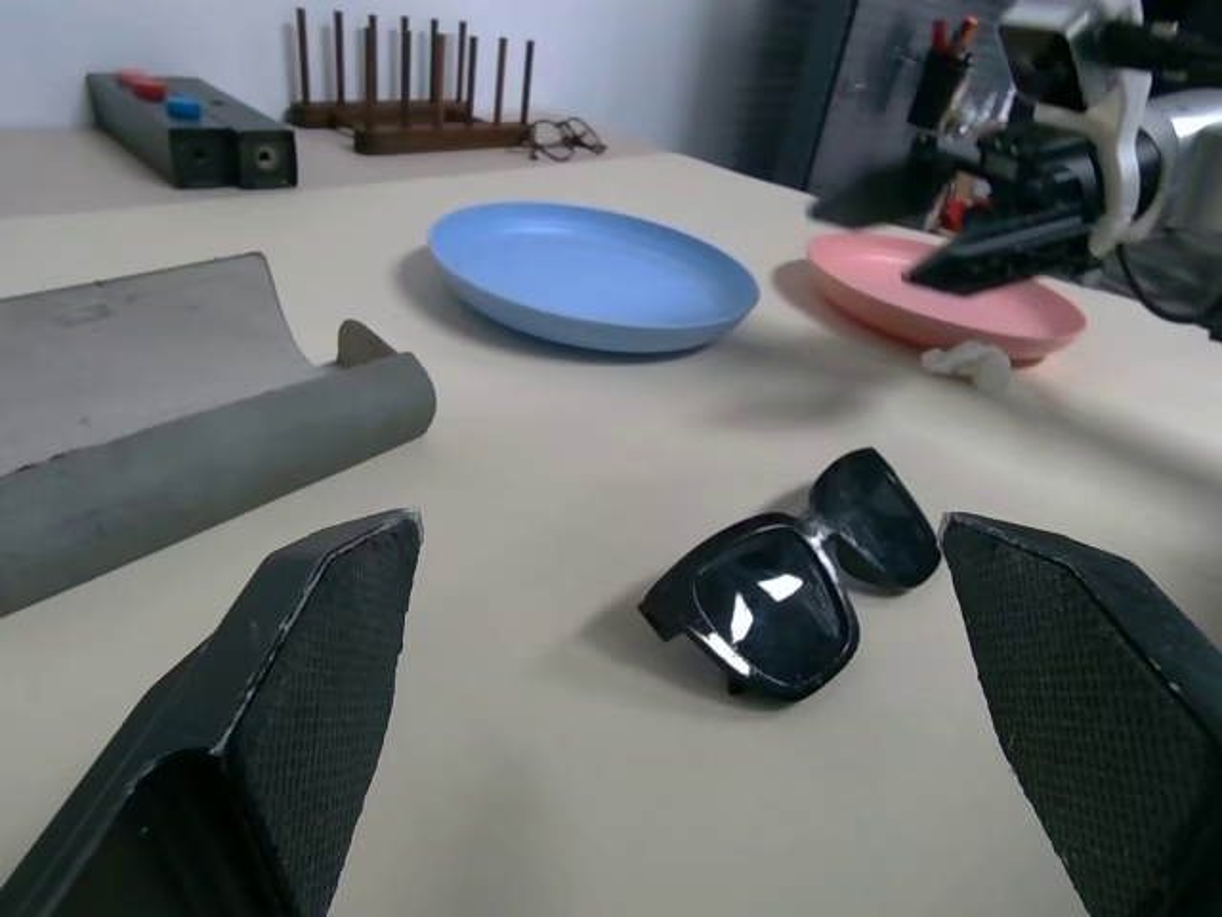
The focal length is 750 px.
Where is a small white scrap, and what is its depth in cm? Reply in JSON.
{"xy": [965, 362], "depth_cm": 41.9}
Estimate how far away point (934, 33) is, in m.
1.17
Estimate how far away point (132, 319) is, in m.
0.32
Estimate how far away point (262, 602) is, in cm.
7.0
